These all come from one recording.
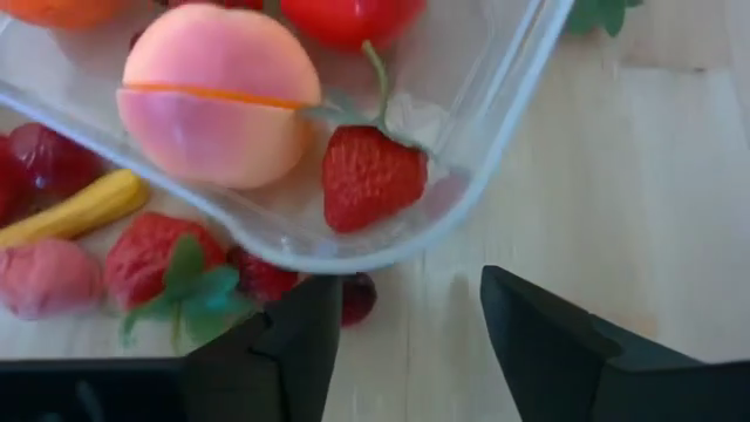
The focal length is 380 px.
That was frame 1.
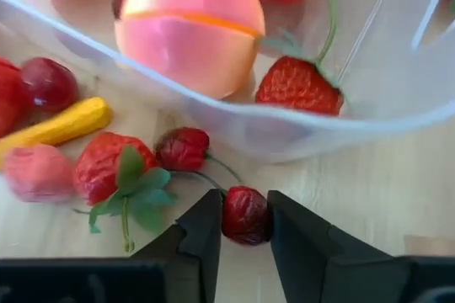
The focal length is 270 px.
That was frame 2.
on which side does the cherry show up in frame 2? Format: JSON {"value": "left"}
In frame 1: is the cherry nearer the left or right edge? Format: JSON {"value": "left"}
